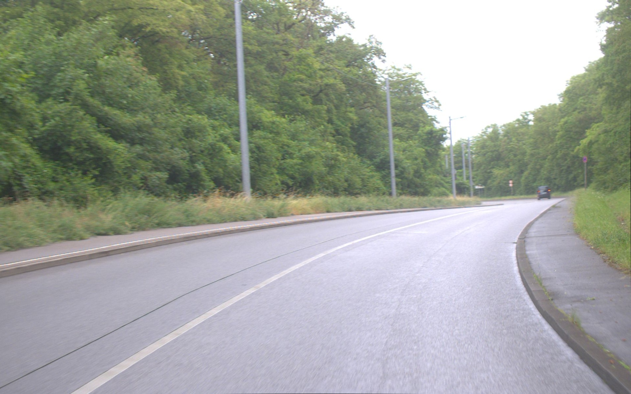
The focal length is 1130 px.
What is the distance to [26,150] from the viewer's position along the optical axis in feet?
88.0

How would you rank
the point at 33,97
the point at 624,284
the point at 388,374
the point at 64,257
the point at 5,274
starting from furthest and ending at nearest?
the point at 33,97
the point at 64,257
the point at 5,274
the point at 624,284
the point at 388,374

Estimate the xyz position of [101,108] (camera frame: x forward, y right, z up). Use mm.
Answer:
(34400, -6488, 2570)

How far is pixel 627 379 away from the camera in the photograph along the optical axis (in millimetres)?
8131

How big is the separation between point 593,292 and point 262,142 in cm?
3965

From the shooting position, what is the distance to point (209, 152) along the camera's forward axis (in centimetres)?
4620

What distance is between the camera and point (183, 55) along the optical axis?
52351mm

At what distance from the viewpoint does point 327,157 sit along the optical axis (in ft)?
208

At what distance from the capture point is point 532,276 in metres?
16.7

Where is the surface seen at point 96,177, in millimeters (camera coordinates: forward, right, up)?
(30439, -5863, 418)

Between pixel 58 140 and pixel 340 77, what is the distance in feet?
145

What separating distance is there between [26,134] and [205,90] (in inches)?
1053

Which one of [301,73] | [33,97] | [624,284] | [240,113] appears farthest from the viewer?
[301,73]

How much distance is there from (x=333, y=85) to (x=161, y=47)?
28.9 meters

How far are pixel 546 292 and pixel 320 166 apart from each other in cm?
4965

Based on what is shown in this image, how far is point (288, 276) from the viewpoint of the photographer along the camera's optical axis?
17286mm

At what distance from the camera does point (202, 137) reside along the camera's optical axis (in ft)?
151

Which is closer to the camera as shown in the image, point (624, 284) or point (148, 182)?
point (624, 284)

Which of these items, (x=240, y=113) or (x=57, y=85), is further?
(x=240, y=113)

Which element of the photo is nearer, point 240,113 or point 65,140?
point 65,140

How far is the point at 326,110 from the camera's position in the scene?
7450 cm

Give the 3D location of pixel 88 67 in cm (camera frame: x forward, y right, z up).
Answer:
(3547, -709, 392)

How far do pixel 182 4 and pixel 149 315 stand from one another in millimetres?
34076
